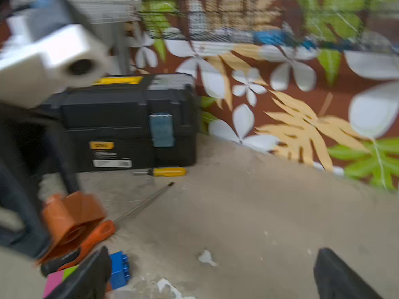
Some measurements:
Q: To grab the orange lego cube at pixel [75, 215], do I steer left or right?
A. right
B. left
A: B. left
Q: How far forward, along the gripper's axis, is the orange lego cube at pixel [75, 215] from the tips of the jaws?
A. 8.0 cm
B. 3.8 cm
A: B. 3.8 cm
